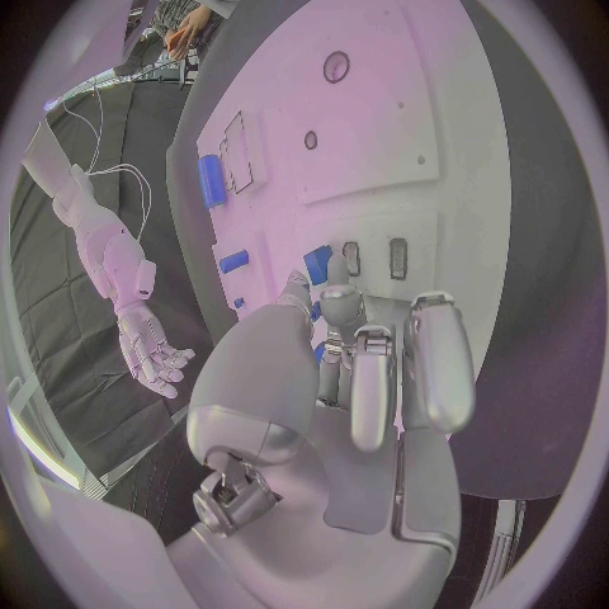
Input: camera to point [187, 216] distance pls
Reply in plain English.
Output: Maybe 39.1 centimetres.
Input: camera to point [244, 132] distance pls
Reply in plain English.
Output: Maybe 13.5 centimetres.
Input: camera to point [268, 267] distance pls
Reply in plain English.
Output: Maybe 21.4 centimetres.
Input: camera to point [163, 279] distance pls
Reply in plain English.
Output: Maybe 80.5 centimetres.
Input: camera to point [420, 156] distance pls
Reply in plain English.
Output: Maybe 7.4 centimetres.
